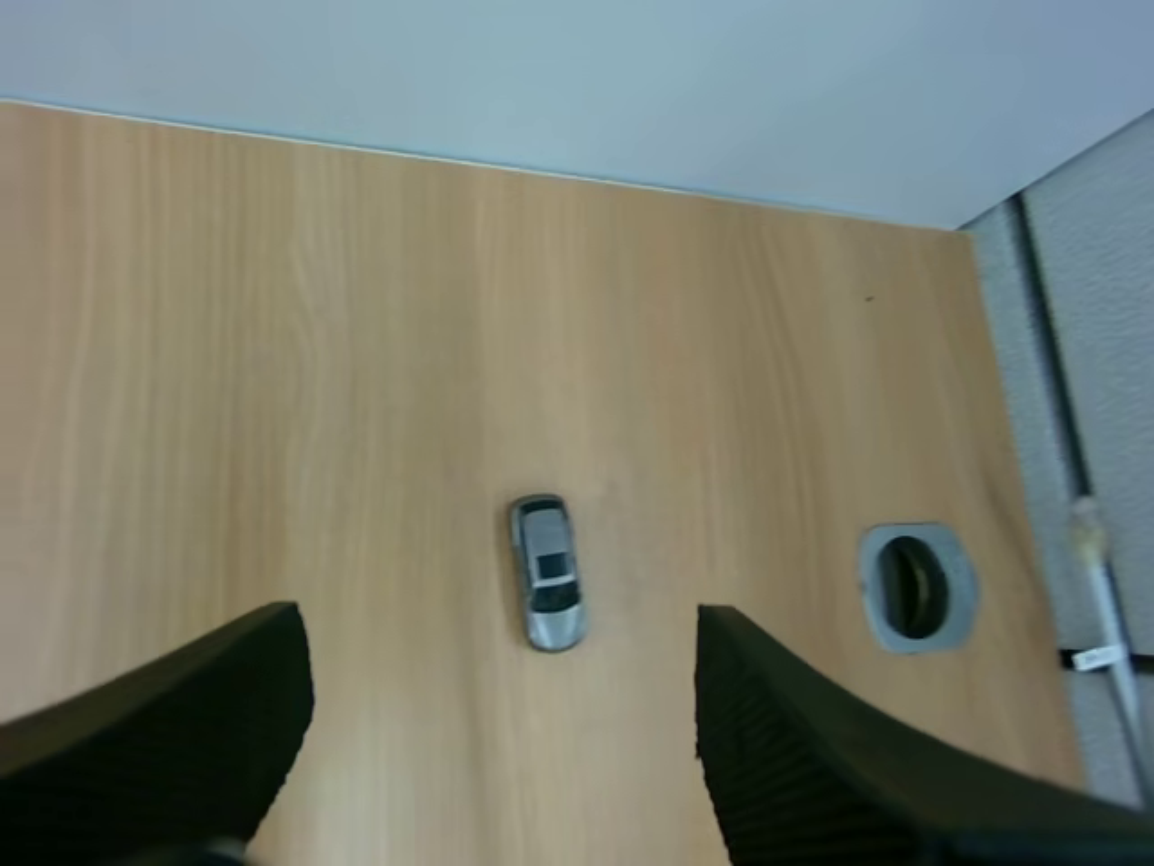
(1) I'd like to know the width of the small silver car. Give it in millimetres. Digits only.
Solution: 24
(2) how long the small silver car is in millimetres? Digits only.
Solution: 67
